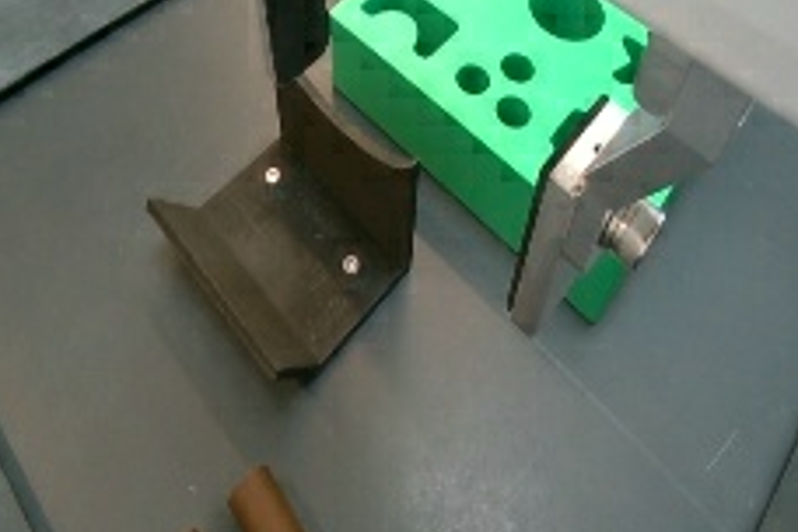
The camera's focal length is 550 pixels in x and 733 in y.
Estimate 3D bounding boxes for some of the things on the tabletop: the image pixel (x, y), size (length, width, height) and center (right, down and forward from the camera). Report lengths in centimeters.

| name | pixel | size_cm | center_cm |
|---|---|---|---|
| black metal bracket | [302, 243] | [11.7, 10.6, 6.0] | [-7.0, -1.8, 32.0] |

